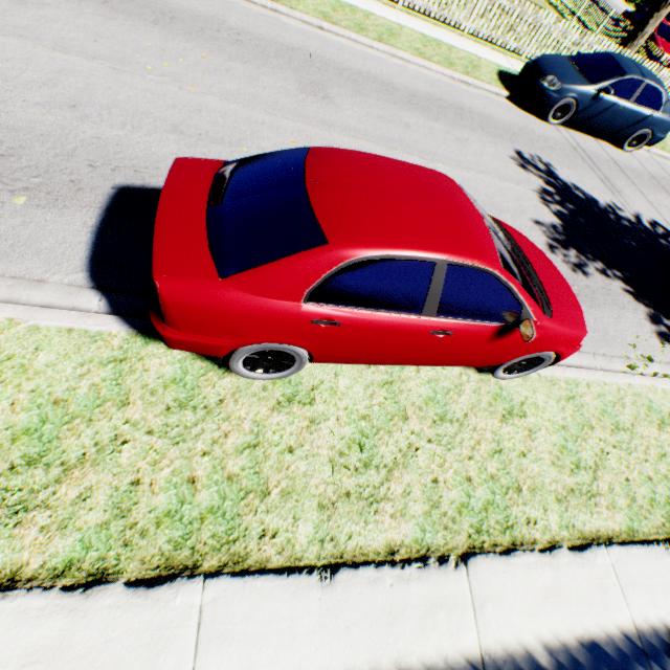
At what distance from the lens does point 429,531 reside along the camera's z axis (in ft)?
10.2

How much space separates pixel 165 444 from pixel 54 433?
806mm

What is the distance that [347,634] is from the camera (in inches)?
100

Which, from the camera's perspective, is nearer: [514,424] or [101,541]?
[101,541]

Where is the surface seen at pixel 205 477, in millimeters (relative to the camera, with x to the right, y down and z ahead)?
(-1070, 1182, 2771)

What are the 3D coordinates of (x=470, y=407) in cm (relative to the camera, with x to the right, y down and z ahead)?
(158, 85, 391)

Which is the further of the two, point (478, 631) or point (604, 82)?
point (604, 82)

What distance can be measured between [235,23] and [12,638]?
977cm

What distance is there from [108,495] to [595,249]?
8.80 m

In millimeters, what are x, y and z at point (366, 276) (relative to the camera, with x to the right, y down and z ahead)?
(243, -442, 2547)

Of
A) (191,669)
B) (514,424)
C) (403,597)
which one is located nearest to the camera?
(191,669)

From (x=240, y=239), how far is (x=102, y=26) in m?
6.26

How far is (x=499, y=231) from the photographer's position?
12.3ft

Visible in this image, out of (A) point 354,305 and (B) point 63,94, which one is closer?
(A) point 354,305

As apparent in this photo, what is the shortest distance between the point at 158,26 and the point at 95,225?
5.00 meters

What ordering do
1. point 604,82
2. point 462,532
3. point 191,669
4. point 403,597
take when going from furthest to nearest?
1. point 604,82
2. point 462,532
3. point 403,597
4. point 191,669

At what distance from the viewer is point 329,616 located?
2574mm

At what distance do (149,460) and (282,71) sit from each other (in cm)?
736

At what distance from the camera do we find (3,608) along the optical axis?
2.11 metres

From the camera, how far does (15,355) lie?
2.79 m

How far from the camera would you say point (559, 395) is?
443 cm

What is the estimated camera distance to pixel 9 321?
290 cm

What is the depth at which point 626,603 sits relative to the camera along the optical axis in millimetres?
3324
